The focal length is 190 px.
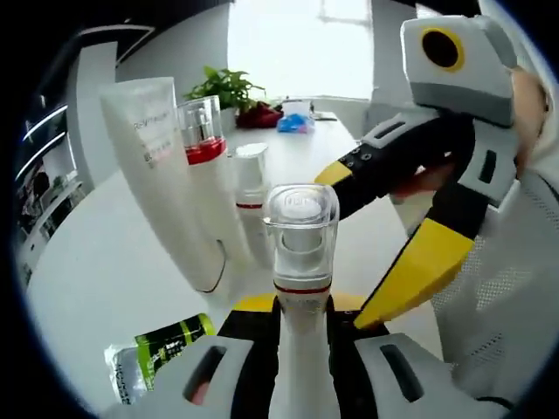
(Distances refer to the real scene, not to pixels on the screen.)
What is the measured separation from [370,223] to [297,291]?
0.192 meters

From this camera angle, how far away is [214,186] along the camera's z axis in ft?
0.428

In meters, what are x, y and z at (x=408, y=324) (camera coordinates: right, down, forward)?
(0.102, 0.100, 0.126)

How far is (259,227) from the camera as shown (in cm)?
14.6

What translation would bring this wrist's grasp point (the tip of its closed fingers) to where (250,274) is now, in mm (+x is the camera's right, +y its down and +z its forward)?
(-47, 11, 57)

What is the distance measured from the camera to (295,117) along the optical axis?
2.217 feet

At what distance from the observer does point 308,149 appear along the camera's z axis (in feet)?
1.664

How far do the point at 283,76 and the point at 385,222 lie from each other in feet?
7.126

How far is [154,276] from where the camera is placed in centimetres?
16.7

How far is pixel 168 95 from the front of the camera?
72 millimetres

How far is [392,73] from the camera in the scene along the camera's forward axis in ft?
4.690

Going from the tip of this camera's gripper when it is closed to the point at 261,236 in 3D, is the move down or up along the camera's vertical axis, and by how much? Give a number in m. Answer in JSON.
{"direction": "up", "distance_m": 0.033}

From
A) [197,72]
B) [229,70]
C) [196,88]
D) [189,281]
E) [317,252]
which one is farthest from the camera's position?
[197,72]

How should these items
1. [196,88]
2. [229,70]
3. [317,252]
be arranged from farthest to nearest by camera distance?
[229,70] → [196,88] → [317,252]

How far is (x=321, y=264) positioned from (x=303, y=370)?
0.102m

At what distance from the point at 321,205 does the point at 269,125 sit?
85.7cm

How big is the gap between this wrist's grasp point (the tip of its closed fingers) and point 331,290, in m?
0.058

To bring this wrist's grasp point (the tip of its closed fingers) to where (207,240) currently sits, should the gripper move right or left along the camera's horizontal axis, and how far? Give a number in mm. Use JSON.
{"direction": "left", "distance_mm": 62}

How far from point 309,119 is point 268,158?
0.372 meters

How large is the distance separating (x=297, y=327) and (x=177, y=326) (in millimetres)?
118

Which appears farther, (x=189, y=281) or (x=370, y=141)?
(x=189, y=281)

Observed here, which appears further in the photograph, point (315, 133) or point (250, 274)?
point (315, 133)

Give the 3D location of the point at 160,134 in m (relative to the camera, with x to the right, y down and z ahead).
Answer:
(-0.075, -0.044, 0.073)

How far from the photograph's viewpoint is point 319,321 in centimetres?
10.4

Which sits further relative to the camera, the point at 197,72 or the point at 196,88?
the point at 197,72

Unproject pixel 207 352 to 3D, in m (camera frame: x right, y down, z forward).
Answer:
(-0.033, 0.050, 0.047)

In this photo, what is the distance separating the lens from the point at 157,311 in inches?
5.20
